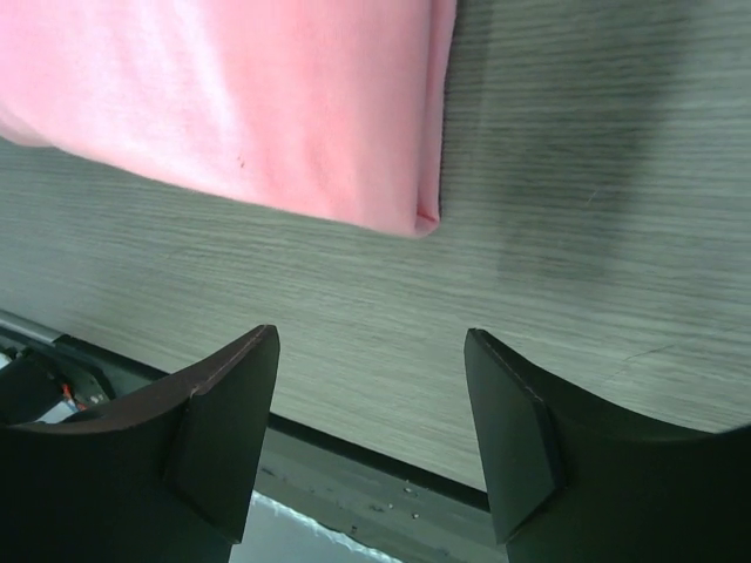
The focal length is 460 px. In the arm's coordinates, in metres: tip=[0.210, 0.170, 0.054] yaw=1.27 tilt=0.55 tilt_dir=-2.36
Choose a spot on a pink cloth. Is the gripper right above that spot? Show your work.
Pink cloth: at (298, 106)
Where the gripper would land: (421, 270)
Error right in the image ≈ -0.035 m
Error up in the image ≈ 0.063 m
Image right, in the arm's axes = (cos(yaw), sin(yaw)) = (cos(1.27), sin(1.27)) = (0.296, 0.955)
Image up, in the arm's axes = (-sin(yaw), cos(yaw)) = (-0.955, 0.296)
Move = error right × image right + error up × image up = -0.035 × (0.296, 0.955) + 0.063 × (-0.955, 0.296) = (-0.071, -0.015) m
New position = tip + move = (0.210, 0.170) + (-0.071, -0.015) = (0.139, 0.155) m
Length of the move = √((-0.071)² + (-0.015)²) = 0.073 m
Lined up (within 0.02 m)? 0.073 ≥ 0.02, so no
